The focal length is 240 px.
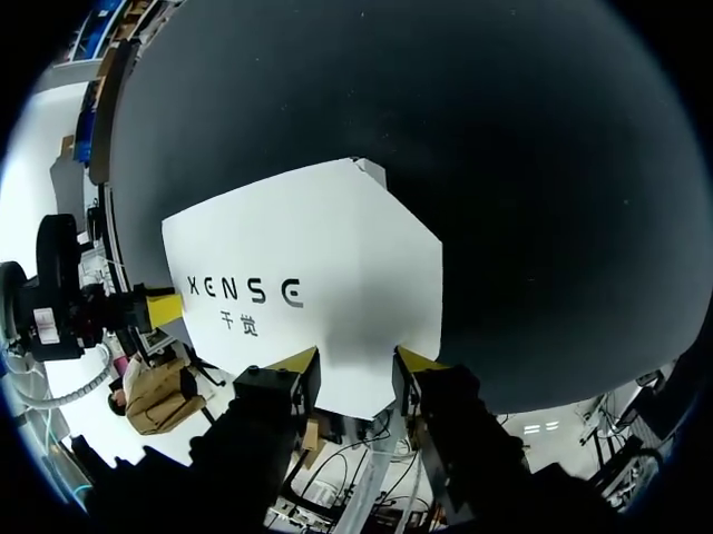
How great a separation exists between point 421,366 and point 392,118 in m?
0.12

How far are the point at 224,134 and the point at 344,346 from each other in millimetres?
193

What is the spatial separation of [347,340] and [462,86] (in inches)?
6.06

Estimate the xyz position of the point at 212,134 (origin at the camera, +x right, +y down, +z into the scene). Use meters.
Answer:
(-0.135, -0.123, 0.158)

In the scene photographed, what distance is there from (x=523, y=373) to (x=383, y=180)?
0.523 feet

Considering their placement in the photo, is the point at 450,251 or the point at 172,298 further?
the point at 172,298

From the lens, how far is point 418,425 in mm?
65

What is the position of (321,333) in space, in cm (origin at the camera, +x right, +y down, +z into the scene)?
(-2.0, 3.5, 12.0)

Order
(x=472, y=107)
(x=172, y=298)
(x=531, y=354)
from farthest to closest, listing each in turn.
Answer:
1. (x=172, y=298)
2. (x=531, y=354)
3. (x=472, y=107)

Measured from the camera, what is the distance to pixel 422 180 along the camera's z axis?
0.384 ft

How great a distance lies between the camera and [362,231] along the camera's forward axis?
100 mm

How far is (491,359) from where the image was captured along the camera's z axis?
13.0cm

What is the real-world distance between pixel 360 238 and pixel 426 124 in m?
0.07

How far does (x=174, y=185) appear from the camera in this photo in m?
0.20

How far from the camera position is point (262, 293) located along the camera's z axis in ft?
0.42

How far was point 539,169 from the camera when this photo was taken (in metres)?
0.09

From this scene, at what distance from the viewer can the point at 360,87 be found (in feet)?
0.36

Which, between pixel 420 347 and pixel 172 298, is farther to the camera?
pixel 172 298

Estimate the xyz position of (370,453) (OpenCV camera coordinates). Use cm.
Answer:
(4.8, 78.7, 76.2)

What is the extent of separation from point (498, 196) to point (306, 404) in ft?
0.45

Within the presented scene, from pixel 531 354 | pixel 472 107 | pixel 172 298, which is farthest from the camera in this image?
pixel 172 298

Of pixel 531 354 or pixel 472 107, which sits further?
pixel 531 354

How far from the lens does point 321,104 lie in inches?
4.77
